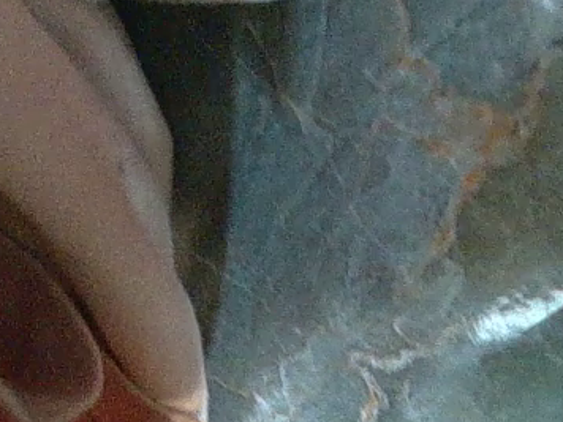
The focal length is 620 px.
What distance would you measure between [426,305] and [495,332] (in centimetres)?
1.0

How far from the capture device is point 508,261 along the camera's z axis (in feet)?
0.25

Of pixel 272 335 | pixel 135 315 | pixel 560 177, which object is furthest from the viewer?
pixel 272 335

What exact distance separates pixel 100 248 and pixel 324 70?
0.04m

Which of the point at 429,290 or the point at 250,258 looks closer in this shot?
the point at 429,290

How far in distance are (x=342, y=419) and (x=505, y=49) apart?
73 millimetres

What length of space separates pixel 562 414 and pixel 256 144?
0.06m

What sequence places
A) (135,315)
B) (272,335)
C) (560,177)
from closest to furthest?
(560,177) → (135,315) → (272,335)

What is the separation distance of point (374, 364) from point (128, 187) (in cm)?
4.8

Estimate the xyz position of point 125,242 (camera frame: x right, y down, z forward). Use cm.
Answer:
(-2.1, 0.4, 8.3)

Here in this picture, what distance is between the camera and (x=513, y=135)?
0.07m

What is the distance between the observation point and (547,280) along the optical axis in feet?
0.24

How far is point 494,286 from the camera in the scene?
0.08 metres

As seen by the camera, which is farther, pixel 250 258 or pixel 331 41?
pixel 250 258

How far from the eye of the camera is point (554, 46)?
2.46 inches

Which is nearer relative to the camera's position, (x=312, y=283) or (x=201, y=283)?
(x=312, y=283)

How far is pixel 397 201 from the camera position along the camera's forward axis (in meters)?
0.08

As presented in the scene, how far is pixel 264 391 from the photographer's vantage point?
0.12 m

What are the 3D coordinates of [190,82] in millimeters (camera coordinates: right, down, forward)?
(-14, -20, 98)

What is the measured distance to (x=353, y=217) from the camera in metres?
0.09

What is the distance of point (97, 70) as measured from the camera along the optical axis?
8.1 centimetres

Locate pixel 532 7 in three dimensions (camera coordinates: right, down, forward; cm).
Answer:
(2.5, -2.0, 6.2)

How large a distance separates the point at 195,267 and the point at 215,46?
1.79 inches
